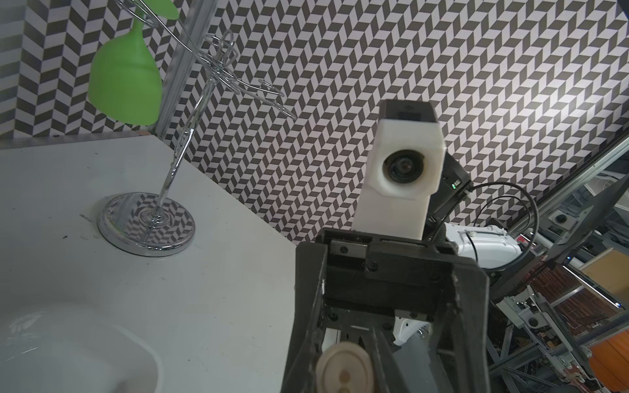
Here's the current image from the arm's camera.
Range to the chrome rack at x=146, y=224? Reply in plain English.
Somewhere near 41.5 cm.

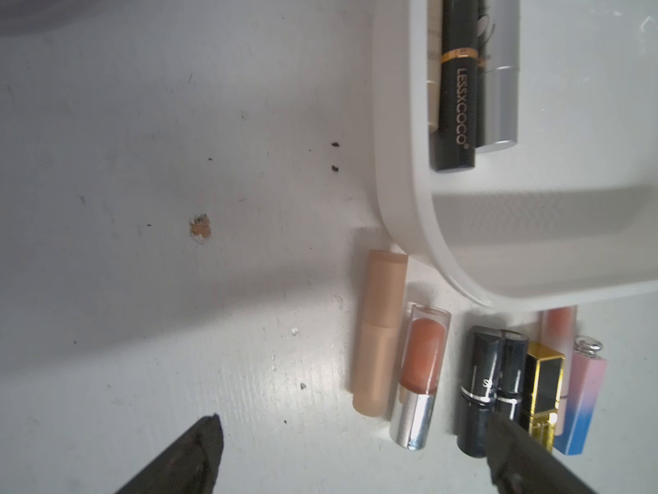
Range to the spot at x=339, y=108? Reply in plain English.
Somewhere near 14.8 cm.

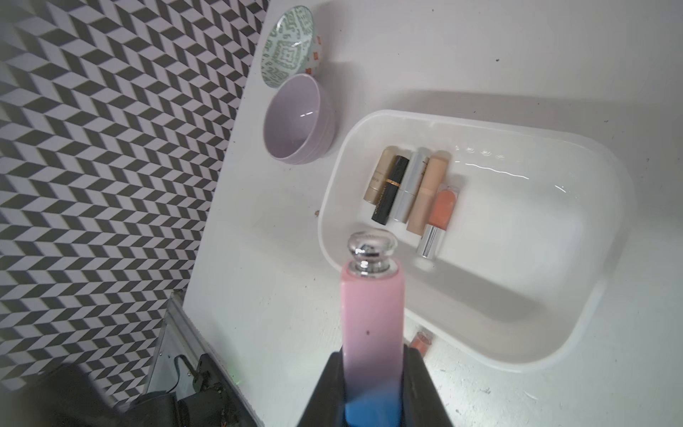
Range to the lipstick at x=370, y=306? Reply in plain English.
Somewhere near 6.8 cm.

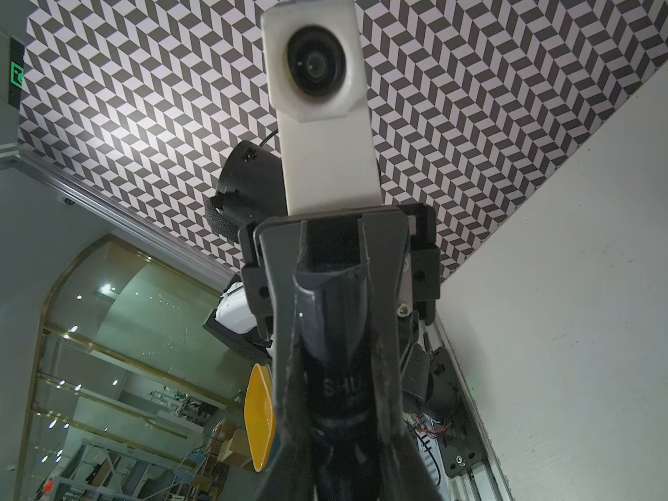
Range to the spot at x=101, y=178? Reply in plain English.
Somewhere near 58.2 cm.

